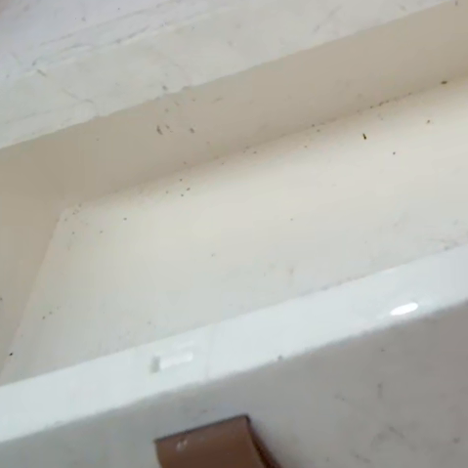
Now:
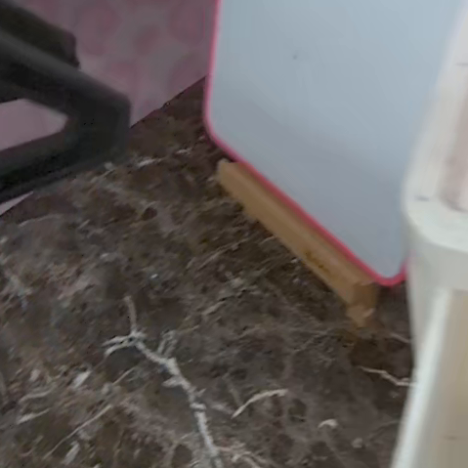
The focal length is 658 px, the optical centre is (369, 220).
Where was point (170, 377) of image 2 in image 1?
out of view
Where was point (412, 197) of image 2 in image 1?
out of view
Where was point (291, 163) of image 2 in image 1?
out of view
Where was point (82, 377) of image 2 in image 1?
out of view
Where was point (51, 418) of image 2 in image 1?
out of view
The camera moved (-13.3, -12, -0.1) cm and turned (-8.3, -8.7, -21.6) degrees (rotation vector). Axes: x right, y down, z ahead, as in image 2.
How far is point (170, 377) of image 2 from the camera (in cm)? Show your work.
Match in image 1: out of view, so can't triangulate
Depth: about 50.3 cm
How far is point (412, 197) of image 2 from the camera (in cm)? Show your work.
Match in image 1: out of view, so can't triangulate
Depth: about 23.6 cm
